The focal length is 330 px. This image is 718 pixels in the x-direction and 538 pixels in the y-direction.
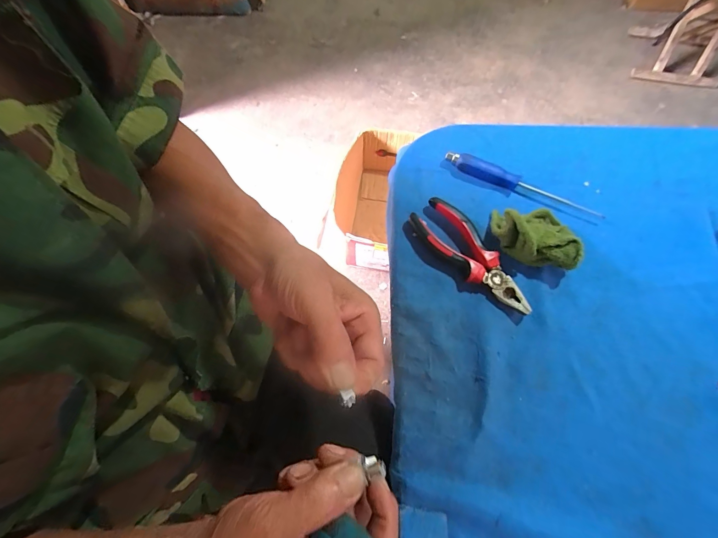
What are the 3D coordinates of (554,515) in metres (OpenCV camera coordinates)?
(0.176, 0.222, 0.301)

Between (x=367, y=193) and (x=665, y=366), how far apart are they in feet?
3.031

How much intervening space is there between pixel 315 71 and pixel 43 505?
1.456 metres

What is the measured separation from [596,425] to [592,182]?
279 mm

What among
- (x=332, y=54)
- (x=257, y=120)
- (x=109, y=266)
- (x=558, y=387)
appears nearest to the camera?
(x=109, y=266)

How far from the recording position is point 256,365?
0.381 meters

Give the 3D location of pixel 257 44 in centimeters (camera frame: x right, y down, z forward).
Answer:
(-42.6, -94.2, 140.4)

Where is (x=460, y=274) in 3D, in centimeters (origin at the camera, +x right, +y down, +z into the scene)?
(11.2, 0.6, 36.9)

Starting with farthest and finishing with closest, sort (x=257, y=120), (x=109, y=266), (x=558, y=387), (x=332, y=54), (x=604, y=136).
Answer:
1. (x=332, y=54)
2. (x=257, y=120)
3. (x=604, y=136)
4. (x=558, y=387)
5. (x=109, y=266)

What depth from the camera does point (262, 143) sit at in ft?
4.179

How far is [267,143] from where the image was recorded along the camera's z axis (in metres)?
1.273

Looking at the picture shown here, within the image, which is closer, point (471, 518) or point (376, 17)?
point (471, 518)

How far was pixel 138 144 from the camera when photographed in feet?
0.958

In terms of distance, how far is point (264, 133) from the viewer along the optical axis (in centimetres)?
127.7

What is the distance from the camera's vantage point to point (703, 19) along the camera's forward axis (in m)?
1.206

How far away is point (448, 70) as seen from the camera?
1342 mm

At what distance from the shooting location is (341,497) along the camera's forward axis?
208mm

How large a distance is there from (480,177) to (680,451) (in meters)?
0.339

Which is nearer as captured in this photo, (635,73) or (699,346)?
(699,346)

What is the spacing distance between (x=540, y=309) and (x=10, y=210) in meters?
0.423

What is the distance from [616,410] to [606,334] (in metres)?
0.075

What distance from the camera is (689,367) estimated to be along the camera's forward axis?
1.119 ft

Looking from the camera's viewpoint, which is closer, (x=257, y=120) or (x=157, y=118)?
(x=157, y=118)
